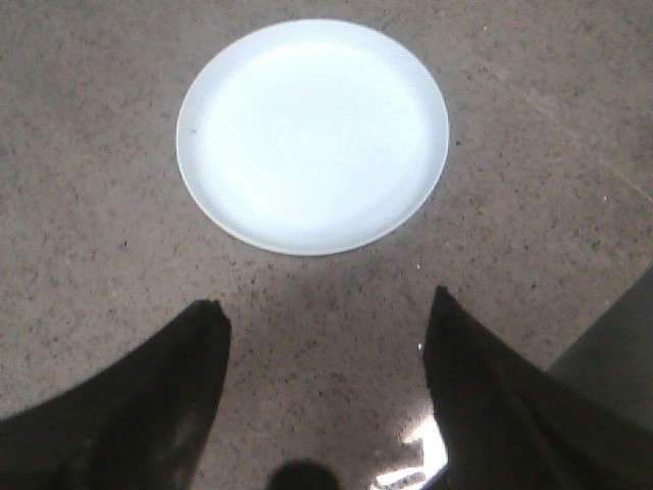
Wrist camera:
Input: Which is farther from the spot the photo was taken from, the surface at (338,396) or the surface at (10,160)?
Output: surface at (10,160)
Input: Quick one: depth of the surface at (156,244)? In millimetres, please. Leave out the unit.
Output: 332
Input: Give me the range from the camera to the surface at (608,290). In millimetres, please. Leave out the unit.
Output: 310
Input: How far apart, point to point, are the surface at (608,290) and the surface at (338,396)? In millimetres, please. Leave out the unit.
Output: 178
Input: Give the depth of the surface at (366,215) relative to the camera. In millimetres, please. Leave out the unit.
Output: 328
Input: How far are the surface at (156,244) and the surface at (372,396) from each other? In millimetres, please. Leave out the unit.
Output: 169
